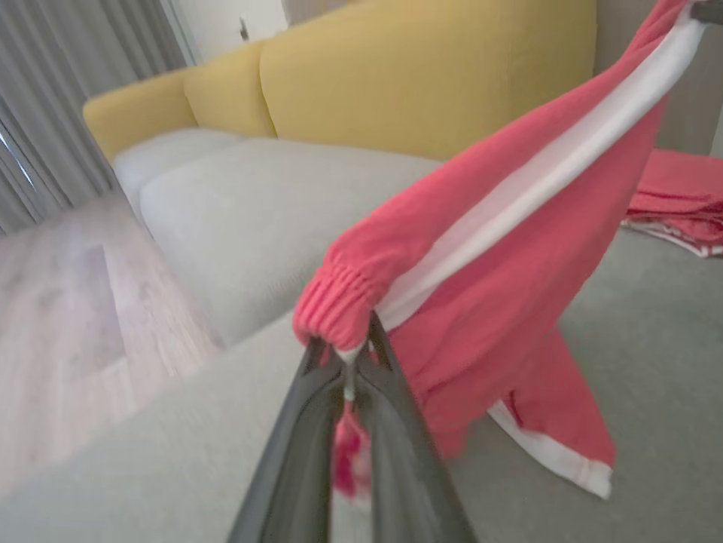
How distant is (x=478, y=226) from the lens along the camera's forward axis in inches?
4.61

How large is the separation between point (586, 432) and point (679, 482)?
5.3cm

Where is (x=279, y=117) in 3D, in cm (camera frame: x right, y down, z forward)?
(-32.9, -61.3, 147.6)

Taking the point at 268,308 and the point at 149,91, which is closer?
the point at 268,308

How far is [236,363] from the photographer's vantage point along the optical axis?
0.375 meters

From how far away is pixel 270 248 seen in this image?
623 mm

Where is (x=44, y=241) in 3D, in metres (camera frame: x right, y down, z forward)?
(-2.059, -0.196, 2.267)

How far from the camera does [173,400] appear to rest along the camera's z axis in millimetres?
353

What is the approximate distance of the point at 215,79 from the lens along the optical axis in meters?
1.796

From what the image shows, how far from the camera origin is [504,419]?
0.816ft

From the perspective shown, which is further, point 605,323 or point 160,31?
point 160,31

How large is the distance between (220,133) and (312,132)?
28.37 inches

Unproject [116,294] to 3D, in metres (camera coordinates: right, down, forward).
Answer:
(-0.966, 0.090, 1.398)

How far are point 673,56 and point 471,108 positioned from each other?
707mm

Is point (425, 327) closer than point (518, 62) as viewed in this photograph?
Yes

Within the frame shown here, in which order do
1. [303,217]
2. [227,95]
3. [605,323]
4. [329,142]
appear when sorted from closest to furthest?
1. [605,323]
2. [303,217]
3. [329,142]
4. [227,95]

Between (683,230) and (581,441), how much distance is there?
0.255 m

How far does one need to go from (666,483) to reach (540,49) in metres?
0.726

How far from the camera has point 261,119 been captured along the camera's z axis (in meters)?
1.599

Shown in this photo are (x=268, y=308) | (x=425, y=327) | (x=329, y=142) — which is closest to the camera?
(x=425, y=327)

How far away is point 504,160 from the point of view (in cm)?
11.5

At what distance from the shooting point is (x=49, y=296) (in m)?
1.539

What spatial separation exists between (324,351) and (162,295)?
1421 millimetres
